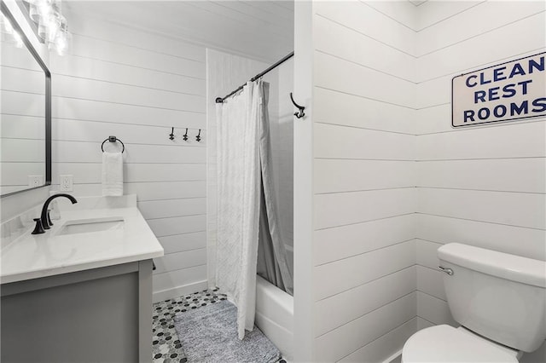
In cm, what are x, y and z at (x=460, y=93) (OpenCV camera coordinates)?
(108, -51, 144)

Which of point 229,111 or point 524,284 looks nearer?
point 524,284

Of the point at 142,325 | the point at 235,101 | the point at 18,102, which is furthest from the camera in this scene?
the point at 235,101

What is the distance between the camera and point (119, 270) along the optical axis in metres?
0.98

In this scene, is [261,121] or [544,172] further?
[261,121]

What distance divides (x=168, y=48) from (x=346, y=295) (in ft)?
8.11

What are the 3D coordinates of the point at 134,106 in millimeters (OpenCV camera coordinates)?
(-1199, -645, 2162)

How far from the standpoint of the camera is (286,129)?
2166mm

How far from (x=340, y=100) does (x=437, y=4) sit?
0.99 meters

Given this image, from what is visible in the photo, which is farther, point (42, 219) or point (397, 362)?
point (397, 362)

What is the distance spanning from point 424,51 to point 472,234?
3.82 feet

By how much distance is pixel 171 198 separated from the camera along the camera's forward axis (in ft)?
7.70

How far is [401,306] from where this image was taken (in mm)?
1585

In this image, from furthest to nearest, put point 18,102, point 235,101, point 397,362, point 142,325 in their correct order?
1. point 235,101
2. point 397,362
3. point 18,102
4. point 142,325

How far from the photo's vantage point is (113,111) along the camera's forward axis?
2080 mm

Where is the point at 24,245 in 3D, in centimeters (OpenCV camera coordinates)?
(-106, 27, 106)

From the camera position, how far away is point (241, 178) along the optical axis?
199 cm

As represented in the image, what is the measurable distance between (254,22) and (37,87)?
158 centimetres

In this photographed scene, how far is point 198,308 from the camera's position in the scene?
2.18 metres

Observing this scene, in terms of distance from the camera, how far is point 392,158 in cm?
152

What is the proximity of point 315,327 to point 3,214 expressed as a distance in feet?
4.82

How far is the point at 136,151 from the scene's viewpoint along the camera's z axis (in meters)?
2.18

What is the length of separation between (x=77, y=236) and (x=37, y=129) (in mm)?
793
